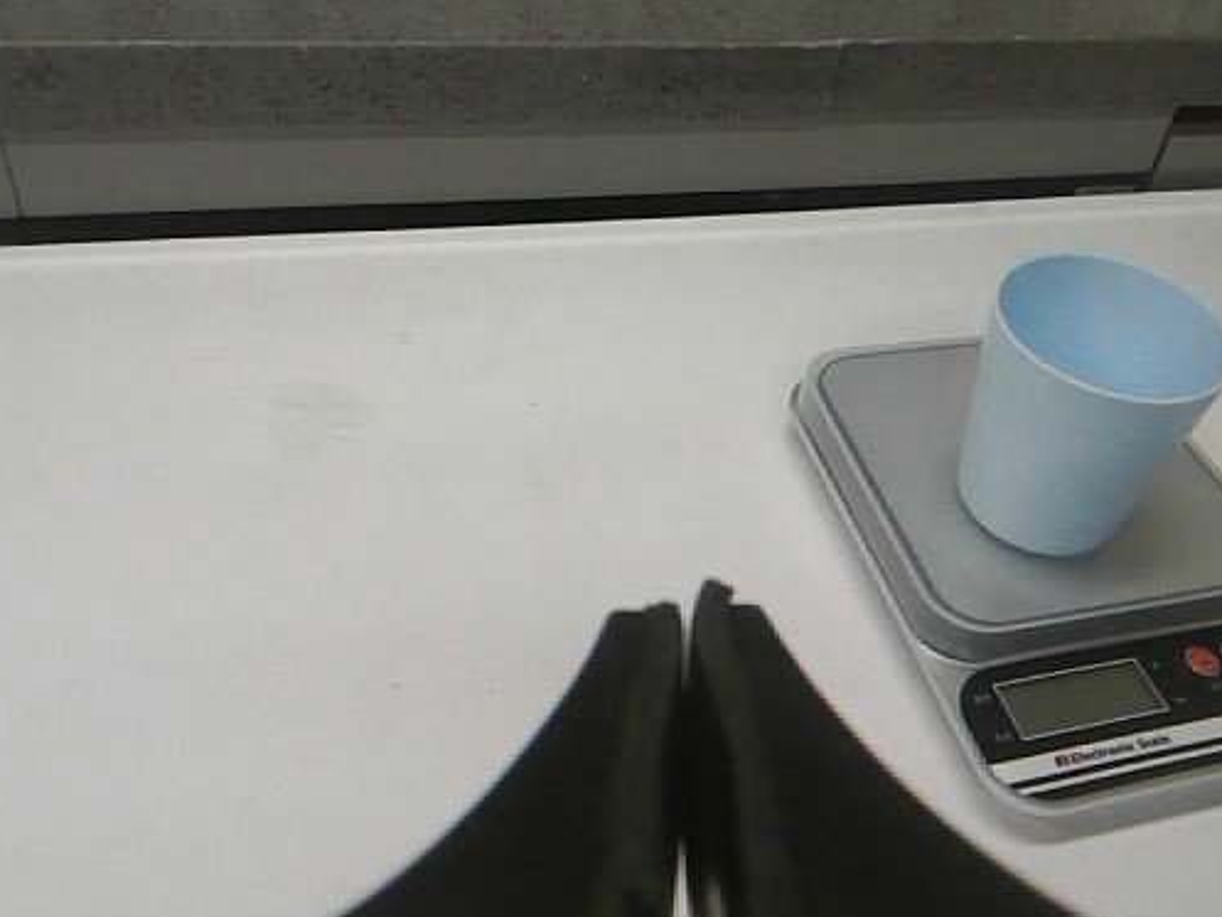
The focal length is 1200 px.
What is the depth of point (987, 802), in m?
0.381
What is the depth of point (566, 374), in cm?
51.9
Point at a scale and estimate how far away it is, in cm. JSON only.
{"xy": [1154, 665], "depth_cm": 40.5}
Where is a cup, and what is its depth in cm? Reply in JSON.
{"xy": [1105, 362], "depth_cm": 42.1}
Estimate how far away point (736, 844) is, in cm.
8.0
